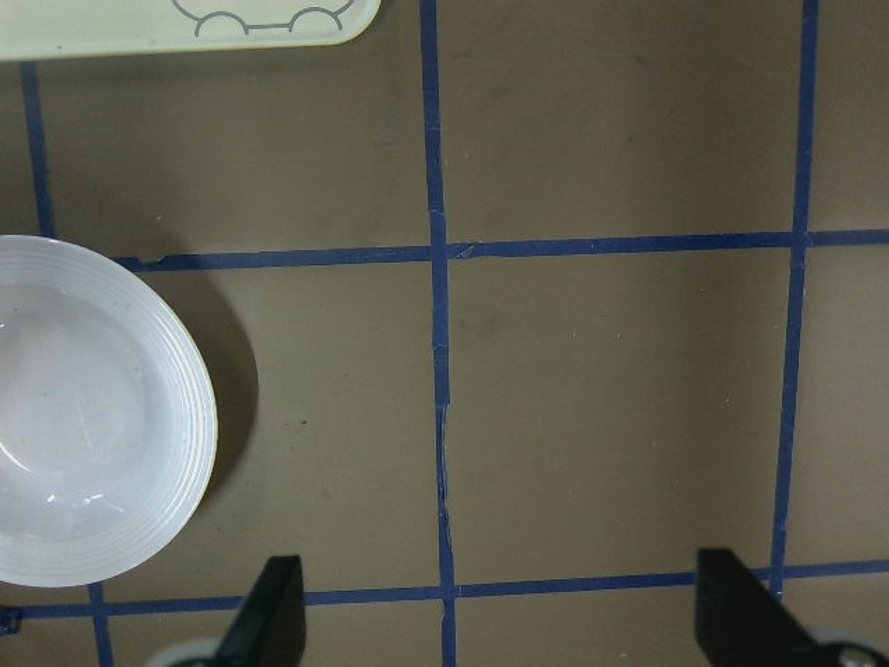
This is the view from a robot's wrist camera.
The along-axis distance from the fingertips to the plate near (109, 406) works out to 26 centimeters.
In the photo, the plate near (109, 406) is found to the left of the gripper.
